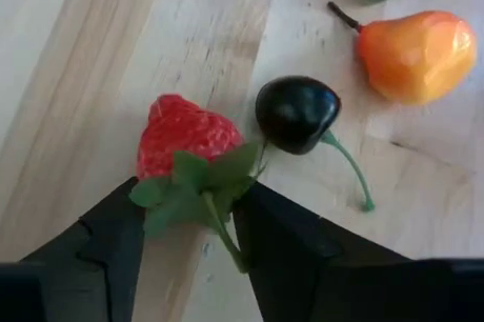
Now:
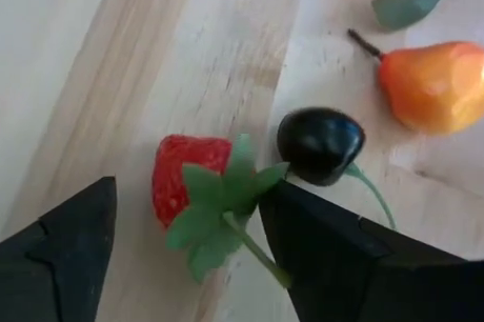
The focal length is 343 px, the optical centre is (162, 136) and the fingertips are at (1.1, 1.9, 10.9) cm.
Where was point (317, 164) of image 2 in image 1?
[293, 133]
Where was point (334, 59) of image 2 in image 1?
[313, 31]
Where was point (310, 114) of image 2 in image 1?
[289, 83]
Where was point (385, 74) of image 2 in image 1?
[363, 45]
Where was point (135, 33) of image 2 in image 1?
[114, 0]
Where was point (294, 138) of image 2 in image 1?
[271, 107]
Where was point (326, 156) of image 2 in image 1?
[302, 124]
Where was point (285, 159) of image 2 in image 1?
[263, 127]
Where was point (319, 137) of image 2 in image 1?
[296, 106]
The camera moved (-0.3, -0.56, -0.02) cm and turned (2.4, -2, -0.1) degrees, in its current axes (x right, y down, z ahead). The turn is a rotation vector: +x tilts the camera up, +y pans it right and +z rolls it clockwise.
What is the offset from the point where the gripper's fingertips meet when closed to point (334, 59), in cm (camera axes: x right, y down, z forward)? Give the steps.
Same point in image 1: (313, 31)
Lens distortion: small
Corrected for the turn = (313, 31) rotated by (-2.4, 2, 0.1) degrees = (326, 45)
Parallax in y = 45 − 59 = -14 px
Pixels from centre = 45 − 136 = -91 px
Depth = (focal length × move down − pixels from centre × move ahead) / parallax = (343 × (-0.56) − (-91) × (-0.02)) / (-14) = (-192.08 − 1.82) / (-14) = -193.9 / (-14) = 13.8 cm
Right of the camera = (x − centre x) × depth / focal length = (334 − 162) × 13.8 / 343 = 6.9 cm
Down from the camera = (y − centre y) × depth / focal length = (59 − 136) × 13.8 / 343 = -3.1 cm
From the fingertips = (right, down, depth) − fingertips = (6.9, -3.1, 13.8) − (1.1, 1.9, 10.9) = (5.8, -5.0, 2.9) cm
Between the fingers? no
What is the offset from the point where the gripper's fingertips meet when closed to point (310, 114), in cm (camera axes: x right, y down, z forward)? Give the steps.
Same point in image 1: (289, 83)
Lens distortion: small
Corrected for the turn = (289, 83) rotated by (-2.4, 2, 0.1) degrees = (302, 97)
Parallax in y = 97 − 114 = -17 px
Pixels from centre = 97 − 136 = -39 px
Depth = (focal length × move down − pixels from centre × move ahead) / parallax = (343 × (-0.56) − (-39) × (-0.02)) / (-17) = (-192.08 − 0.78) / (-17) = -192.86 / (-17) = 11.3 cm
Right of the camera = (x − centre x) × depth / focal length = (310 − 162) × 11.3 / 343 = 4.9 cm
Down from the camera = (y − centre y) × depth / focal length = (114 − 136) × 11.3 / 343 = -0.7 cm
From the fingertips = (right, down, depth) − fingertips = (4.9, -0.7, 11.3) − (1.1, 1.9, 10.9) = (3.8, -2.6, 0.4) cm
Between the fingers? no
